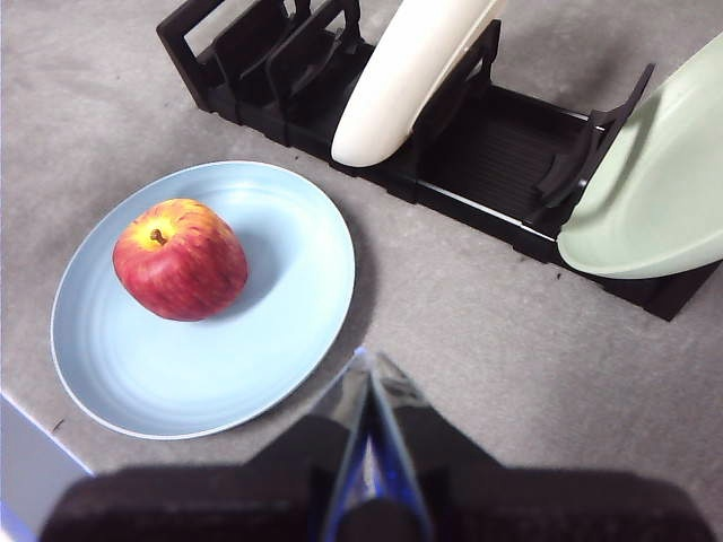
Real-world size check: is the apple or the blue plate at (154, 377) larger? the blue plate
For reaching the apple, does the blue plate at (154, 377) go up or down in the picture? up
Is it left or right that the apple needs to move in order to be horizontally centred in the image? right
